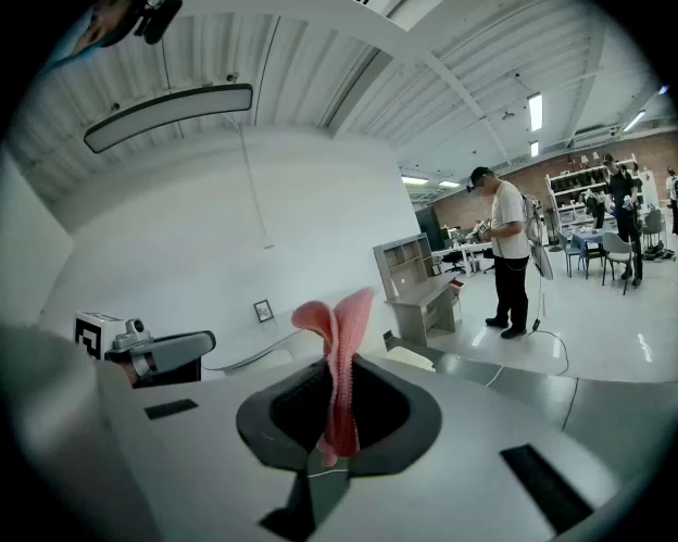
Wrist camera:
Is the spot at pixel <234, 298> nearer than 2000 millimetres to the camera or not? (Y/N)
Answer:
Y
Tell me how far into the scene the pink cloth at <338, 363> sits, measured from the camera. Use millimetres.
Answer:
roughly 97 millimetres
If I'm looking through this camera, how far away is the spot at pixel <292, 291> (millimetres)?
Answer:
roughly 1334 millimetres
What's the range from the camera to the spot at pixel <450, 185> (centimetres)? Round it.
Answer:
roughly 425 centimetres
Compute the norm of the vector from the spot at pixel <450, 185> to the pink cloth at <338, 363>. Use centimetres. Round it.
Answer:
roughly 612 centimetres
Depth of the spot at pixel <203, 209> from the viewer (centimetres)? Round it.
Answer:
roughly 105 centimetres
